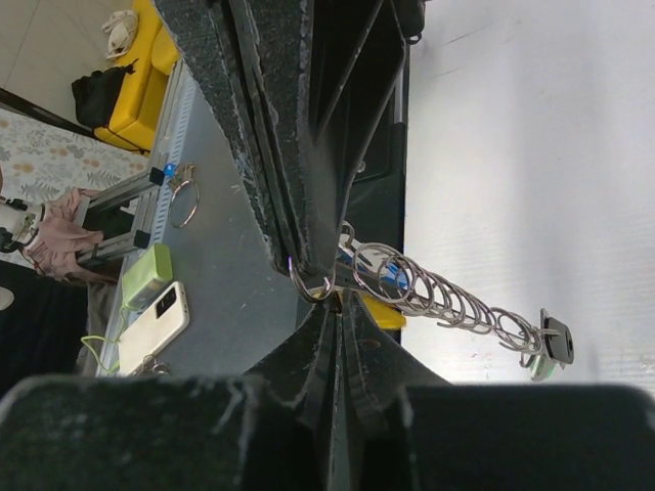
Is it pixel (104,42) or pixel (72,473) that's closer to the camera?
Closer: pixel (72,473)
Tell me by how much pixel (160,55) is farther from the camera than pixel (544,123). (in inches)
Estimated 74.4 inches.
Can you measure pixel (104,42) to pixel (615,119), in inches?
112.9 inches
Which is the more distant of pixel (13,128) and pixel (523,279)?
It's pixel (13,128).
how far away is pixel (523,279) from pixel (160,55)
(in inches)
Looks like 93.9 inches.
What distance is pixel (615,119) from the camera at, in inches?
About 13.6 inches from the camera.
